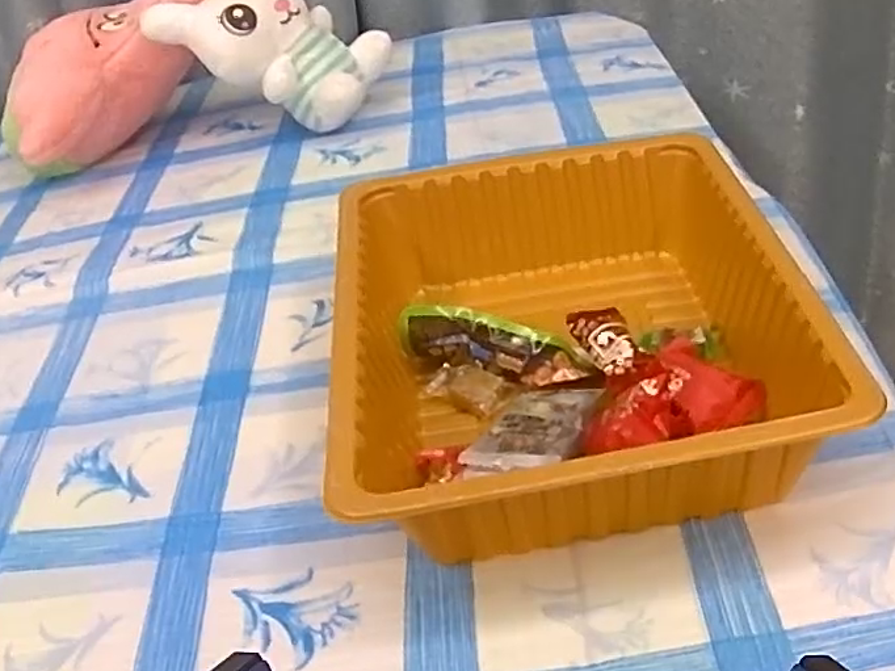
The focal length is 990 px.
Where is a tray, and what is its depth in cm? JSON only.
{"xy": [652, 227], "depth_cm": 57.4}
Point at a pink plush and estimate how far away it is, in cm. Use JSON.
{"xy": [91, 80], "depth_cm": 71.9}
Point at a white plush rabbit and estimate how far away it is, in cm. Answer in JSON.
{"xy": [252, 32], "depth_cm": 70.2}
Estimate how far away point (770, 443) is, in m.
0.356
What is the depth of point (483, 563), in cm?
41.3
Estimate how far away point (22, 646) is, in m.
0.399
